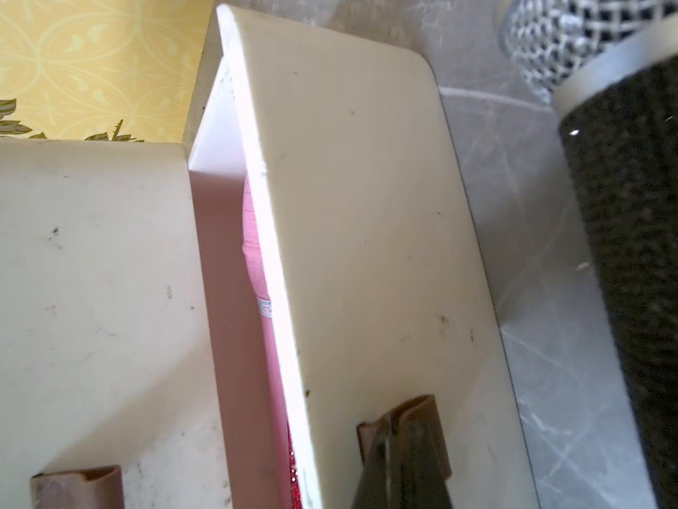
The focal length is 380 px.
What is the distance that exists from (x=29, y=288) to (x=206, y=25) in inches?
16.35

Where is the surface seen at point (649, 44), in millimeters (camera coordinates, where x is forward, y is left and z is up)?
(54, -52, 33)

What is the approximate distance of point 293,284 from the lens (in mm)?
95

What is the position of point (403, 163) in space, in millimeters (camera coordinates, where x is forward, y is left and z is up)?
(120, -22, 28)

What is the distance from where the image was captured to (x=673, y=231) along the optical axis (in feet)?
0.184

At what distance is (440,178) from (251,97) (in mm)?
66

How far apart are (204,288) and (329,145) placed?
12.2 centimetres

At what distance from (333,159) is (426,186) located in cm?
3.5

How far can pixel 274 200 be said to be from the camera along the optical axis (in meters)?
0.098

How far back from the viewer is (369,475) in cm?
7.9

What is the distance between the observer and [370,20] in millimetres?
175

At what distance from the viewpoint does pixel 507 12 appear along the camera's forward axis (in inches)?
2.69

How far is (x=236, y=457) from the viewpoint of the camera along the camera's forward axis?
0.647 ft

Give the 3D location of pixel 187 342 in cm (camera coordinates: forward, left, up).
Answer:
(18.6, 6.8, -3.7)

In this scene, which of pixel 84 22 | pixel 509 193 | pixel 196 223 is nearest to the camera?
pixel 509 193

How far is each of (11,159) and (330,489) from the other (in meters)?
0.173

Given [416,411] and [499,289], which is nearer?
[416,411]

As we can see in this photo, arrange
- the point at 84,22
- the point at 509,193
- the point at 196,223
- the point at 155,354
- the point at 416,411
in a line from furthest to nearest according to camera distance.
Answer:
1. the point at 84,22
2. the point at 196,223
3. the point at 155,354
4. the point at 509,193
5. the point at 416,411

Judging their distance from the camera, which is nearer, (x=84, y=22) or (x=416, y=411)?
(x=416, y=411)

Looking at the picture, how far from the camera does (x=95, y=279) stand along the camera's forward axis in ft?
0.571

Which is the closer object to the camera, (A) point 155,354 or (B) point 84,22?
(A) point 155,354

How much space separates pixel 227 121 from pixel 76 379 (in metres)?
0.112

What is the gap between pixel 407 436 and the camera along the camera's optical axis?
0.290 feet
